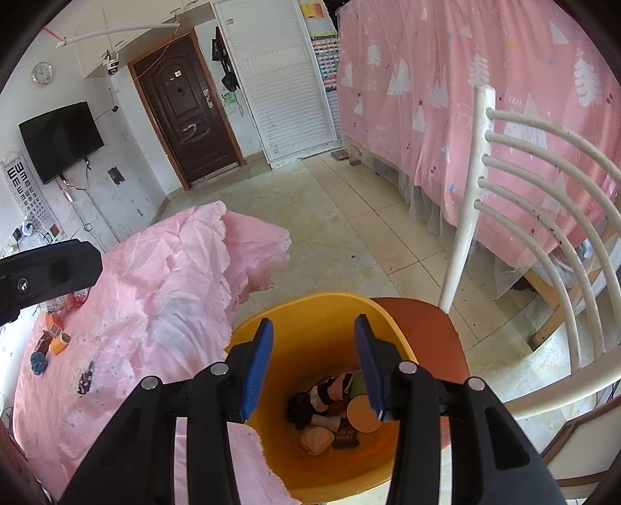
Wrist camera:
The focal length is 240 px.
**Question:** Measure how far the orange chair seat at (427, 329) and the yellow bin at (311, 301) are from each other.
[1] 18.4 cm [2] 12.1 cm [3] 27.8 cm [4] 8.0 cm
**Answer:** [3]

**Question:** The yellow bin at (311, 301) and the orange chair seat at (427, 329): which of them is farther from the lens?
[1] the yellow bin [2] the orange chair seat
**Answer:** [2]

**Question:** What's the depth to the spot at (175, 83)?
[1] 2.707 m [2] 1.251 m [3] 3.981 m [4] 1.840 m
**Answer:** [4]

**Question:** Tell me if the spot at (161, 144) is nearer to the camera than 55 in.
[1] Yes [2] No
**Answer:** [2]

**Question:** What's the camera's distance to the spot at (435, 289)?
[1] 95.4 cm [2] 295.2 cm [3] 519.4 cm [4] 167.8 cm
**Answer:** [1]

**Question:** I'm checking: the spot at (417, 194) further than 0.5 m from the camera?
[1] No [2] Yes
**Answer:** [2]

